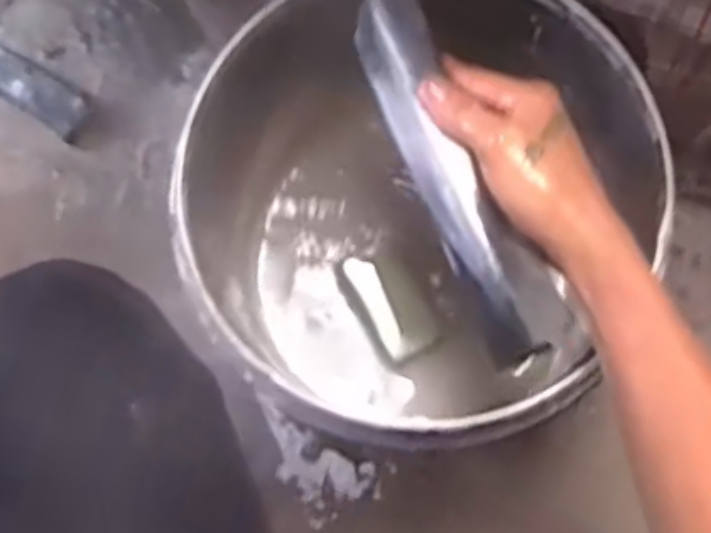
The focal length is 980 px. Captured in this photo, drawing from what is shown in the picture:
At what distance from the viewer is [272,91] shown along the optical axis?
762mm

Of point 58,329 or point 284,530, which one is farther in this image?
point 284,530

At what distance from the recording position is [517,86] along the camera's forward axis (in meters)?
0.556

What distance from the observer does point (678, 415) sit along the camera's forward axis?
1.526 ft

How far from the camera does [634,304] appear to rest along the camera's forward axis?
48.9 centimetres

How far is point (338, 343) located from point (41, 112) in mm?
373

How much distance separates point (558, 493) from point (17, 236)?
0.565 m

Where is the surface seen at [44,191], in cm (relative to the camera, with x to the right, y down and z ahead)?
(-30.1, -7.3, 96.5)

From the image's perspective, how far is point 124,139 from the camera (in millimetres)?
969

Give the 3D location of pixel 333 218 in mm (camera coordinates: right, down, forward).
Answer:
(-18, -42, 843)

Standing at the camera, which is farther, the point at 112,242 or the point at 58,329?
the point at 112,242

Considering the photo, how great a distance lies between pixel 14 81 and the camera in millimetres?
961

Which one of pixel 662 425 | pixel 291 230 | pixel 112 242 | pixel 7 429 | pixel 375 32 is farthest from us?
pixel 112 242

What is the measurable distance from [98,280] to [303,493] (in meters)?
0.305

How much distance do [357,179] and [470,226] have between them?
30.8cm

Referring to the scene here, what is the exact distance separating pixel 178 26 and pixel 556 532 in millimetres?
611

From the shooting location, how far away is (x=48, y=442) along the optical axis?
66.8 cm

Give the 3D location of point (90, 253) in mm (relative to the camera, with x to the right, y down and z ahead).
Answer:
(-253, -12, 950)

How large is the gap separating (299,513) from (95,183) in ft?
1.225

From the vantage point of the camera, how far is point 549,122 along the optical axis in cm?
53.9

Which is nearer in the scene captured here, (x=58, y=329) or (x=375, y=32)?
(x=375, y=32)

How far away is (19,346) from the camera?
67.8 cm

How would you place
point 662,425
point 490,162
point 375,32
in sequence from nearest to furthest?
point 662,425 → point 490,162 → point 375,32
